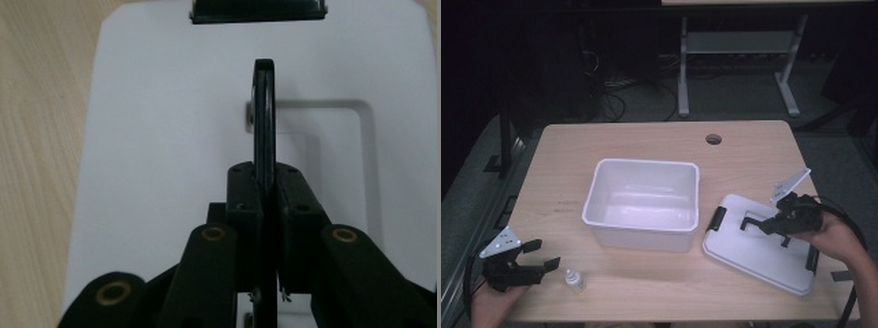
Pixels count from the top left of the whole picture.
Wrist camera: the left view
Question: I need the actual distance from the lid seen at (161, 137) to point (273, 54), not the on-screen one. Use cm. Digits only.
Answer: 6.9

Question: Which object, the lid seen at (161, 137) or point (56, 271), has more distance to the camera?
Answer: point (56, 271)

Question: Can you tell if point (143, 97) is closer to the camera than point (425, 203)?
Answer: nope

